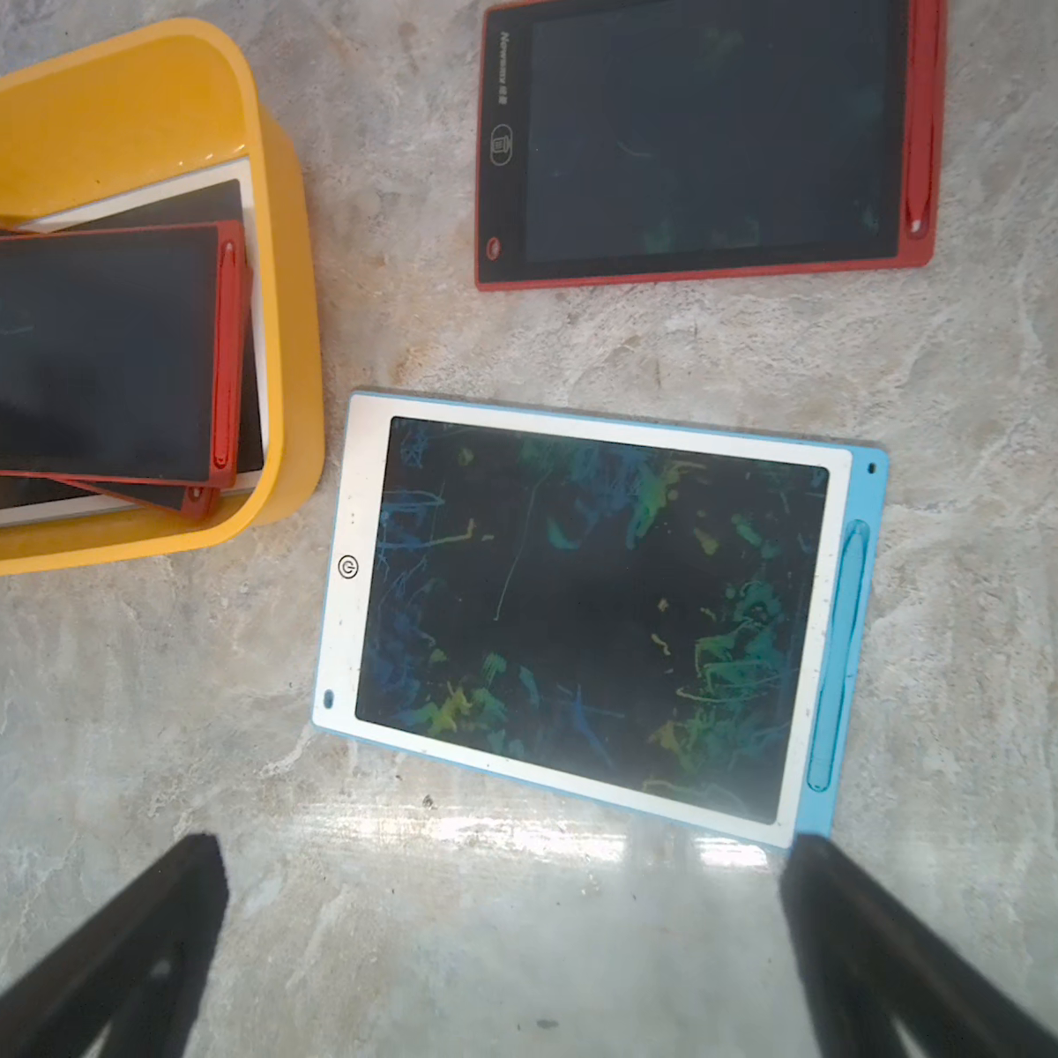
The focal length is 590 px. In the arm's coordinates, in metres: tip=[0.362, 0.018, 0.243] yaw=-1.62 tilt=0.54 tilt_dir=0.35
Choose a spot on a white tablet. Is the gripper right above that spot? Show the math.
White tablet: pixel (579, 600)
Going straight down, the gripper lands at: (613, 646)
Gap right in the picture ~ -0.017 m
Gap up in the picture ~ 0.021 m
Picture right, in the arm's axes = (cos(yaw), sin(yaw)) = (cos(-1.62), sin(-1.62)) = (-0.049, -0.999)
Picture up, in the arm's axes = (-sin(yaw), cos(yaw)) = (0.999, -0.049)
Move = gap right * picture right + gap up * picture up = -0.017 * (-0.049, -0.999) + 0.021 * (0.999, -0.049) = (0.022, 0.016) m
Target = tip + move = (0.362, 0.018) + (0.022, 0.016) = (0.384, 0.034) m
Length of the move = sqrt(0.022**2 + 0.016**2) = 0.027 m
Lined up (within 0.02 m)? 0.027 >= 0.02, so no
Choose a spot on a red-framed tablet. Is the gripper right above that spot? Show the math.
Red-framed tablet: pixel (703, 137)
Going straight down, the gripper lands at: (613, 646)
Gap right in the picture ~ 0.044 m
Gap up in the picture ~ 0.239 m
Picture right, in the arm's axes = (cos(yaw), sin(yaw)) = (cos(-1.62), sin(-1.62)) = (-0.049, -0.999)
Picture up, in the arm's axes = (-sin(yaw), cos(yaw)) = (0.999, -0.049)
Move = gap right * picture right + gap up * picture up = 0.044 * (-0.049, -0.999) + 0.239 * (0.999, -0.049) = (0.237, -0.056) m
Target = tip + move = (0.362, 0.018) + (0.237, -0.056) = (0.599, -0.038) m
Length of the move = sqrt(0.237**2 + (-0.056)**2) = 0.244 m
Lined up (within 0.02 m)? 0.244 >= 0.02, so no
